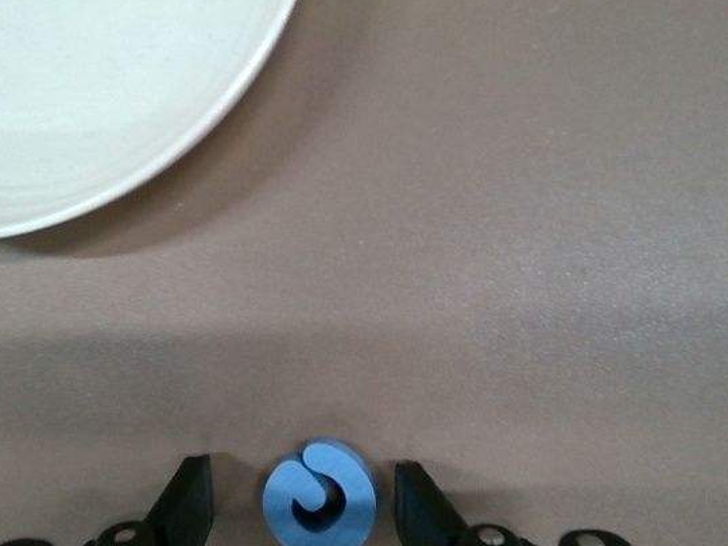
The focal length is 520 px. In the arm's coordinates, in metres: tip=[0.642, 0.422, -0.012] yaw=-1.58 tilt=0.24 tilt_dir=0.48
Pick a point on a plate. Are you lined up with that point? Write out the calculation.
Plate: at (61, 81)
Spot straight below the gripper: (304, 479)
Gap right in the image ≈ -0.077 m
Gap up in the image ≈ 0.128 m
Image right, in the arm's axes = (cos(yaw), sin(yaw)) = (cos(-1.58), sin(-1.58)) = (-0.009, -1.000)
Image up, in the arm's axes = (-sin(yaw), cos(yaw)) = (1.000, -0.009)
Move = gap right * image right + gap up * image up = -0.077 * (-0.009, -1.000) + 0.128 * (1.000, -0.009) = (0.129, 0.076) m
New position = tip + move = (0.642, 0.422) + (0.129, 0.076) = (0.771, 0.498) m
Distance to move = sqrt(0.129^2 + 0.076^2) = 0.150 m
Lined up (within 0.02 m)? 0.150 >= 0.02, so no
